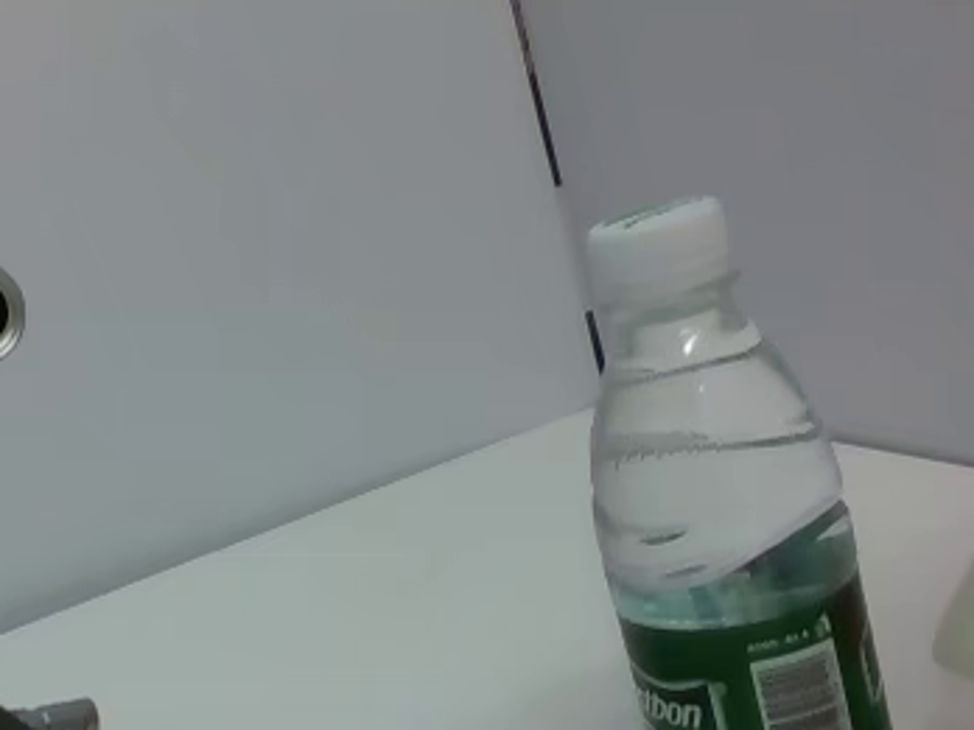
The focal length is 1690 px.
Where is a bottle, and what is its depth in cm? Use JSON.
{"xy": [734, 608], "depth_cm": 40.5}
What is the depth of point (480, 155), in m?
0.890
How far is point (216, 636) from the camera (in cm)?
75.8
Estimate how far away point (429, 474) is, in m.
0.912
